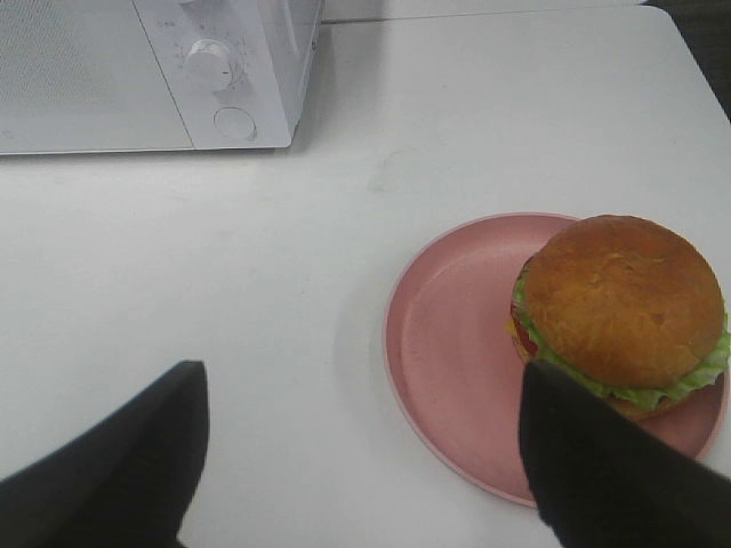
Q1. Are my finger tips less than 10 cm off from the burger at 623,312?
A1. No.

